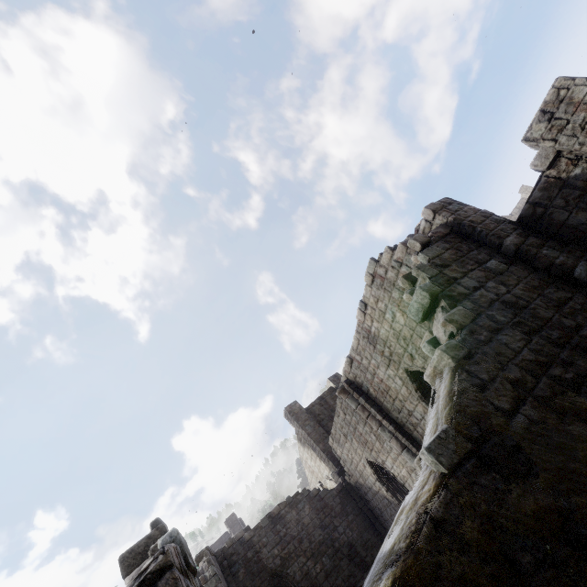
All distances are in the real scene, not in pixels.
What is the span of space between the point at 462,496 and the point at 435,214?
6.96 meters

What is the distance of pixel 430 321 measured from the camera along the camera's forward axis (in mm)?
6207

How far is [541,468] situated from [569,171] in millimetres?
6881

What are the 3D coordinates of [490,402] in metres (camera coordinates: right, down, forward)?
(2.74, 1.51, 4.09)

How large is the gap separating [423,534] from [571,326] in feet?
15.8

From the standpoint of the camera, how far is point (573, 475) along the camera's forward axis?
11.0 ft

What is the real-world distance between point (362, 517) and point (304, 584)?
502 cm

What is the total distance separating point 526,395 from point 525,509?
5.33 ft

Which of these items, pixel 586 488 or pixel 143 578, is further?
pixel 586 488

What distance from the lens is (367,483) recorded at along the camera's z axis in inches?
712

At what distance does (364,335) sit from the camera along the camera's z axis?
12906 millimetres

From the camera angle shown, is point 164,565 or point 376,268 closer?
point 164,565

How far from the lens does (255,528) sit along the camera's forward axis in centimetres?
1856

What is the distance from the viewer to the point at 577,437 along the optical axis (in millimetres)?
3701

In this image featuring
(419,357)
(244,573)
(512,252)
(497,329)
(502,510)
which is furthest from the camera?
(244,573)

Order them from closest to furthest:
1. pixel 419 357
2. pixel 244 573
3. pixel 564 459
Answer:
pixel 564 459 < pixel 419 357 < pixel 244 573

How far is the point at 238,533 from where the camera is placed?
18312 millimetres

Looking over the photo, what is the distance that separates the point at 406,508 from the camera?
3.39 meters

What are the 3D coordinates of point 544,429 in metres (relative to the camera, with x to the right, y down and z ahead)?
(3.23, 1.76, 3.78)

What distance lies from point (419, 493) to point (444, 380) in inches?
69.7

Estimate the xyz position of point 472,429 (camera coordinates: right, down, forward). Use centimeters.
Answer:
(232, 176, 380)

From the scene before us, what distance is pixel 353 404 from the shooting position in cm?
1466

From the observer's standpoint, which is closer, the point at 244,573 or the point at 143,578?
the point at 143,578
